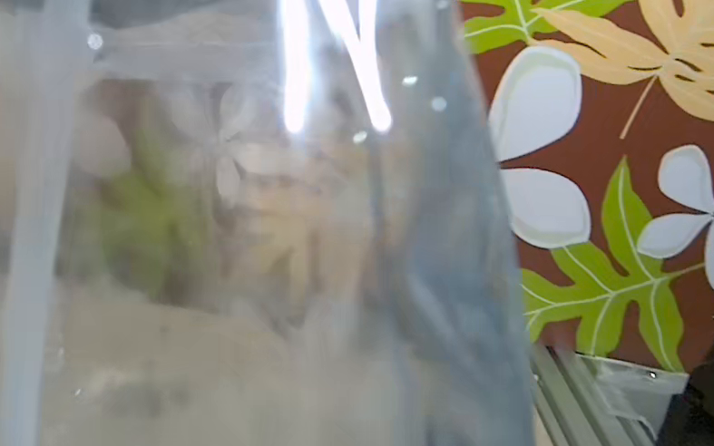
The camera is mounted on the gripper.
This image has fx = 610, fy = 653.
<question>Say the depth of the spot at (x=640, y=199).</question>
<answer>28.7 inches</answer>
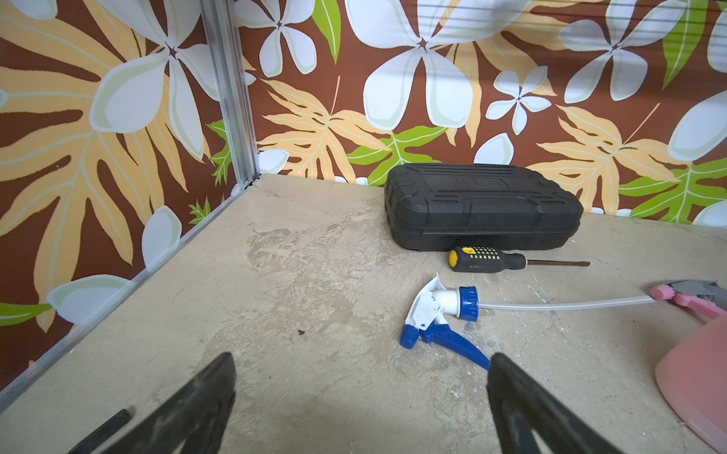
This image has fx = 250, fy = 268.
<question>Say the depth of the spot at (x=563, y=50).</question>
<answer>14.8 inches</answer>
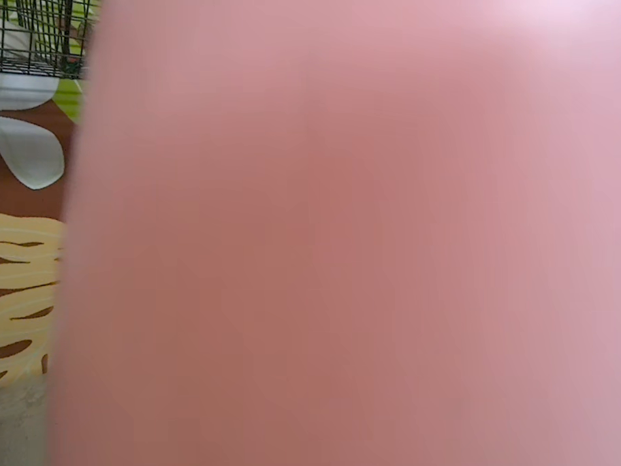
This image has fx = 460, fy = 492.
<question>Say the depth of the spot at (x=29, y=232).</question>
<answer>18.3 inches</answer>
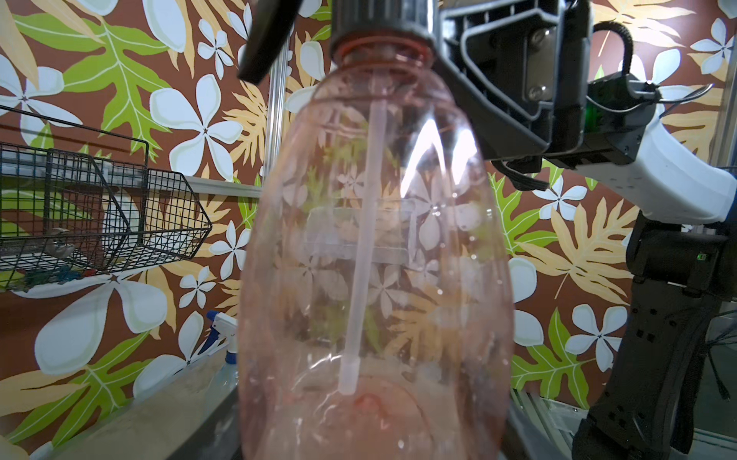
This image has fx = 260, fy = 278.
<question>Say the depth of the spot at (x=329, y=217).</question>
<answer>2.7 inches</answer>
